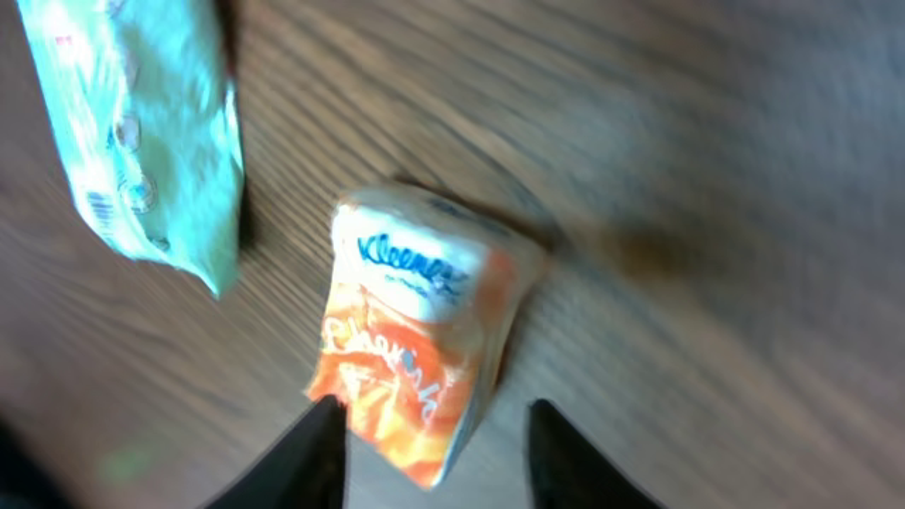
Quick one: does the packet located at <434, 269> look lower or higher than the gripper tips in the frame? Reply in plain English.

The packet located at <434, 269> is higher in the frame.

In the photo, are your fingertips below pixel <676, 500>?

No.

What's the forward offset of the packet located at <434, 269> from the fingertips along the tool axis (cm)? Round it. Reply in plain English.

The fingertips would draw level with the packet located at <434, 269> after a forward move of 2 centimetres.

